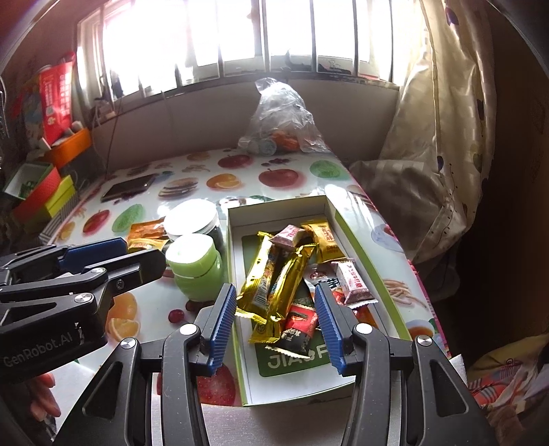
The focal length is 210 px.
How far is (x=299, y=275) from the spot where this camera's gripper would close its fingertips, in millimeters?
97

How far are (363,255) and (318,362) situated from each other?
0.123 metres

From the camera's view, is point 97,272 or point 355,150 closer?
point 97,272

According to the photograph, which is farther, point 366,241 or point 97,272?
point 366,241

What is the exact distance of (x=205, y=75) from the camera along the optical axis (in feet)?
1.633

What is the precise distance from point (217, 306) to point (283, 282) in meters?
0.118

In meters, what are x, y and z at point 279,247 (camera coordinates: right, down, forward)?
(0.006, 0.016, 0.247)

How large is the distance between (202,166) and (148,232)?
26.0 cm

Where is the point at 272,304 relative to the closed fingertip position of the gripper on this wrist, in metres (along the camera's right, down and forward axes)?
(-0.002, 0.030, 0.062)

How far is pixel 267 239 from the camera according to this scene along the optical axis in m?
0.260

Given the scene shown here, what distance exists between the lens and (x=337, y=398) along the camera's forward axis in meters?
0.135

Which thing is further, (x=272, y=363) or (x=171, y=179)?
(x=171, y=179)

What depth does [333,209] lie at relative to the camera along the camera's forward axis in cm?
28.5

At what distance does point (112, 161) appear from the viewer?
569 millimetres

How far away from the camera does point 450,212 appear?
1.414 feet

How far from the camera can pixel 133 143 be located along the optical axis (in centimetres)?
56.2

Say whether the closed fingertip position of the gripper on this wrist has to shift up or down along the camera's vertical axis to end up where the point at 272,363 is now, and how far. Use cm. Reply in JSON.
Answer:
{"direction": "down", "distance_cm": 8.3}

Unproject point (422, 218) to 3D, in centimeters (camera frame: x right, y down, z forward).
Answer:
(41.5, -4.2, 48.1)

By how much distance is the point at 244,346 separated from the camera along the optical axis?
182 mm

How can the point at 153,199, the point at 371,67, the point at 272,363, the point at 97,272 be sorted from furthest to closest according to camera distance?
the point at 371,67
the point at 153,199
the point at 272,363
the point at 97,272

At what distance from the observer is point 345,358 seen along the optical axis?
0.212ft

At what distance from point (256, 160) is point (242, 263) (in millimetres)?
332

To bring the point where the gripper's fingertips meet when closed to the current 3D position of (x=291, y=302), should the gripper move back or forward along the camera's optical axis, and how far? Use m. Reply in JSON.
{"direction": "forward", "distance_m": 0.071}

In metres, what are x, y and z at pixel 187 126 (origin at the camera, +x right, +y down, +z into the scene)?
(-0.274, -0.338, 0.569)

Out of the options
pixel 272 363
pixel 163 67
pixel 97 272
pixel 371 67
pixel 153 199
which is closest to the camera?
pixel 97 272

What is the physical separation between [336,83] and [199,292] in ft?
2.177

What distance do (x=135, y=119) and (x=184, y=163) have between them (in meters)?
0.280
